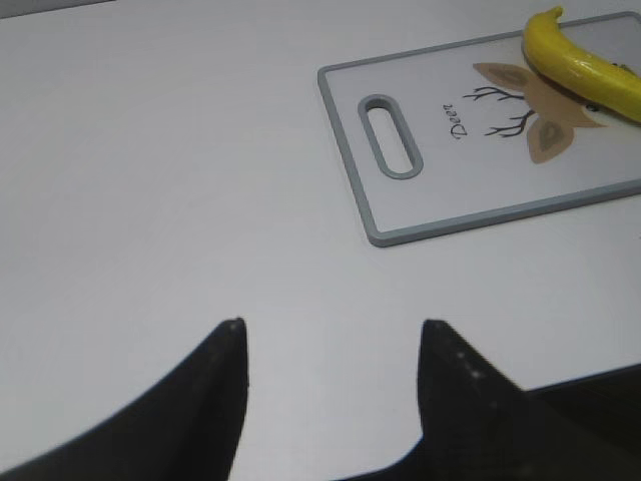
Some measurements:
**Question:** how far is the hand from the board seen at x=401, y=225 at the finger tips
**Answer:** About 0.288m.

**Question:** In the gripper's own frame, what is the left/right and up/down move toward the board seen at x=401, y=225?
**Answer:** Right 0.059m, down 0.067m.

